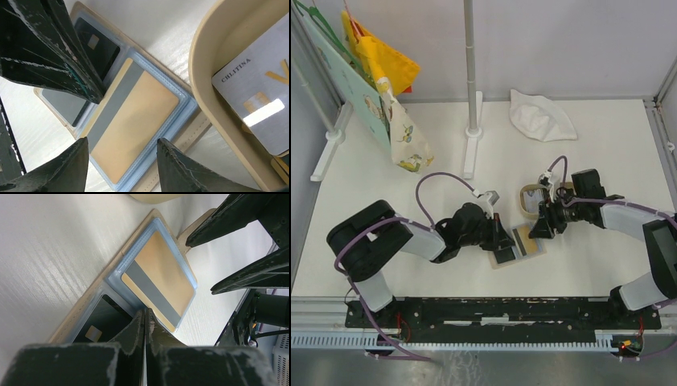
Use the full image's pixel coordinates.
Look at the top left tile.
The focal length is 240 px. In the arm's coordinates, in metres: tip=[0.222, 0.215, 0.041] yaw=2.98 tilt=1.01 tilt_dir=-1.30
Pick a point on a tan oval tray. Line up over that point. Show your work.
Tan oval tray: pixel (202, 65)
Going straight down, the gripper lands at: (142, 138)
Offset right in the image ≈ 0.049 m
Offset up in the image ≈ 0.043 m
Image right, in the arm's axes = (cos(yaw), sin(yaw)) = (cos(2.98), sin(2.98)) = (-0.987, 0.161)
Image up, in the arm's axes = (-sin(yaw), cos(yaw)) = (-0.161, -0.987)
Move = offset right · image right + offset up · image up = 0.049 · (-0.987, 0.161) + 0.043 · (-0.161, -0.987) = (-0.055, -0.035) m
Goal = tip + move = (0.222, 0.215) + (-0.055, -0.035) = (0.167, 0.180) m
Length of the move = √((-0.055)² + (-0.035)²) = 0.065 m
Lined up to begin with (within 0.02 m)? 0.065 ≥ 0.02, so no
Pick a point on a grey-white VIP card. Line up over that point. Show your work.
Grey-white VIP card: pixel (285, 90)
Going straight down, the gripper lands at: (142, 138)
Offset right in the image ≈ 0.085 m
Offset up in the image ≈ 0.029 m
Image right, in the arm's axes = (cos(yaw), sin(yaw)) = (cos(2.98), sin(2.98)) = (-0.987, 0.161)
Image up, in the arm's axes = (-sin(yaw), cos(yaw)) = (-0.161, -0.987)
Move = offset right · image right + offset up · image up = 0.085 · (-0.987, 0.161) + 0.029 · (-0.161, -0.987) = (-0.089, -0.015) m
Goal = tip + move = (0.222, 0.215) + (-0.089, -0.015) = (0.133, 0.200) m
Length of the move = √((-0.089)² + (-0.015)²) = 0.090 m
Lined up to begin with (within 0.02 m)? 0.090 ≥ 0.02, so no
